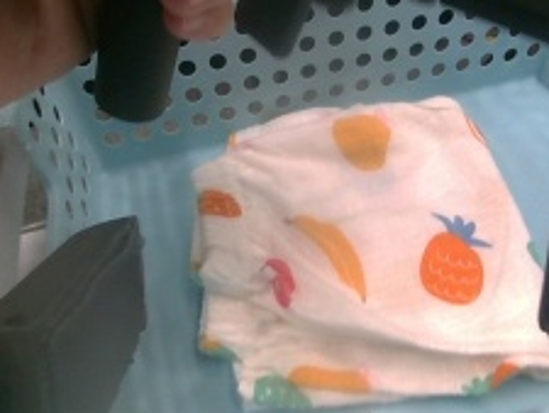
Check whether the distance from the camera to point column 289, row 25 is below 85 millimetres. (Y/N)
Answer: N
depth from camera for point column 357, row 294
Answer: 206 millimetres
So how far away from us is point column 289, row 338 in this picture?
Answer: 199 millimetres
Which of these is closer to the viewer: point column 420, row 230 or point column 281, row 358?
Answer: Point column 281, row 358
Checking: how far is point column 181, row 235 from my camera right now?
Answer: 255 millimetres
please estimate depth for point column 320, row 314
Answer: 196 millimetres
